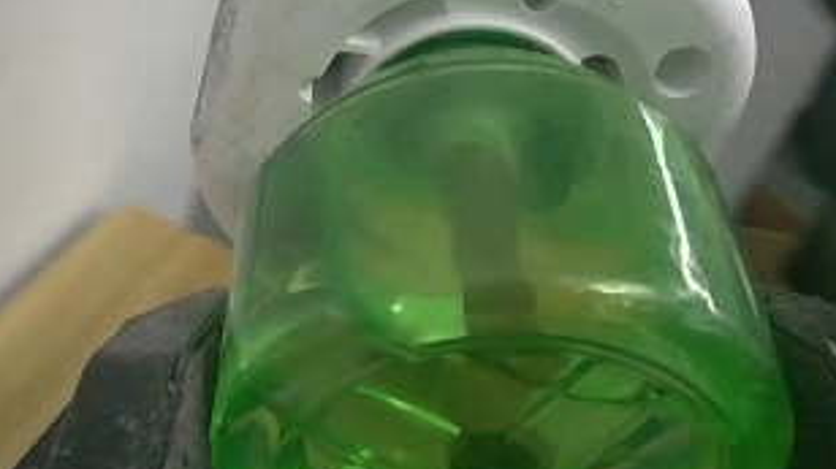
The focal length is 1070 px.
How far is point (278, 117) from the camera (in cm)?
10.9
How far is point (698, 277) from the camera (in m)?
0.075
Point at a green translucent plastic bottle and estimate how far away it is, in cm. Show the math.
Location: (503, 397)
Endpoints: (229, 326), (764, 326)
Size in the image = 764 - 229 = 535 px
True size: about 3.8 cm
Distance from the camera = focal length * true size / size in the image = 1070 * 3.8 / 535 = 7.6 cm
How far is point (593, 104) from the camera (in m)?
0.087
